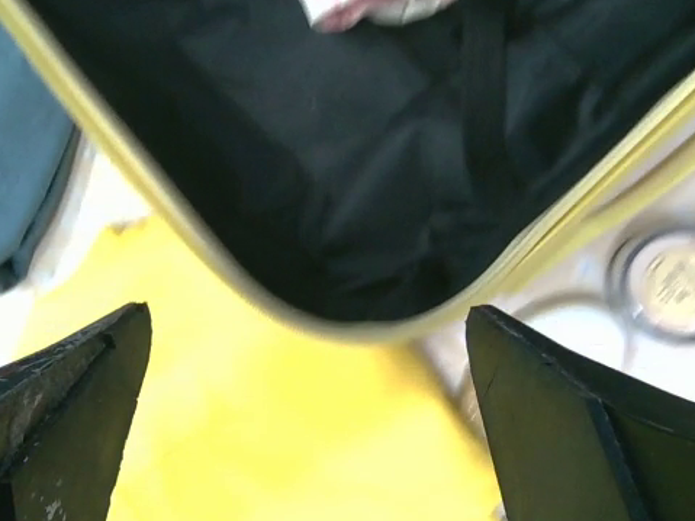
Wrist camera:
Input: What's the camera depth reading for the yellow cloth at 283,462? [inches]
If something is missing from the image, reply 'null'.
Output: ~13.6 inches.
